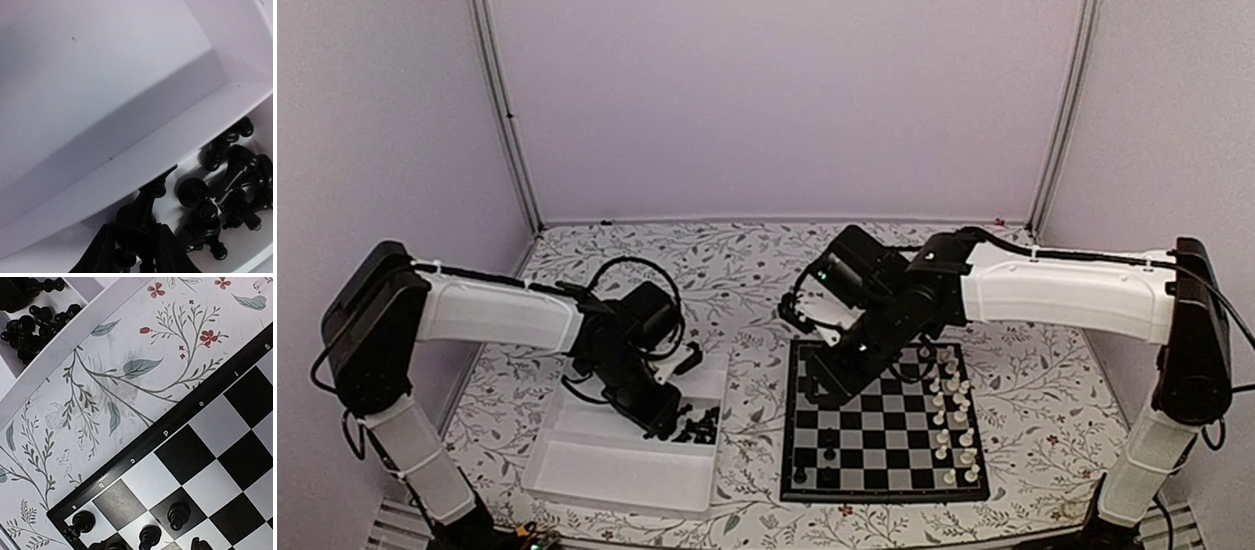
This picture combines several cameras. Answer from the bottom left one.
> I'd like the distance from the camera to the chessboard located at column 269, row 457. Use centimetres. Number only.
17.0
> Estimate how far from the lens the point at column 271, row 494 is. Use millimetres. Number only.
169
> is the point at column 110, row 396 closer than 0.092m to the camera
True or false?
False
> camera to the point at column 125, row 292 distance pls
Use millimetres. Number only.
195
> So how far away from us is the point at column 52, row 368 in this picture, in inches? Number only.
8.5
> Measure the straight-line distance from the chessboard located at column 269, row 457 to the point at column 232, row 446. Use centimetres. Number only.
2.9
